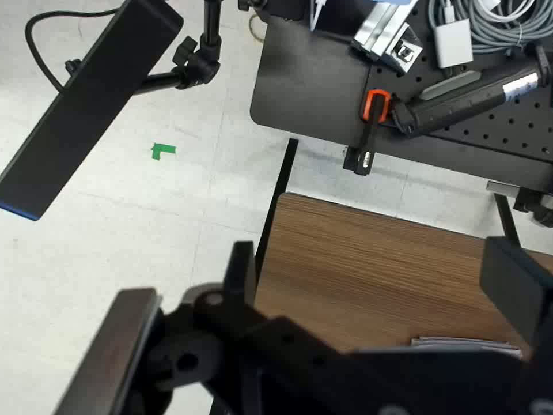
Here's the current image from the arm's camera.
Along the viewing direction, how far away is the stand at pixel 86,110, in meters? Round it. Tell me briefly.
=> It's 0.3 meters away.
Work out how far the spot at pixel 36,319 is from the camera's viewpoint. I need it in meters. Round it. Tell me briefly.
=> 1.5 meters or so.
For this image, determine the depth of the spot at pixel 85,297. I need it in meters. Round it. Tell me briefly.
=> 1.5 meters.
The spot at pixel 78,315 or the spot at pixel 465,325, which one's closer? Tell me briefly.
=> The spot at pixel 465,325, by the look of it.
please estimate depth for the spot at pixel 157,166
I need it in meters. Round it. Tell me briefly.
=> Close to 1.4 meters.
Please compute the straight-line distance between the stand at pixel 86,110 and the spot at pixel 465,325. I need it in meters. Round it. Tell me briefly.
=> Looks like 0.6 meters.
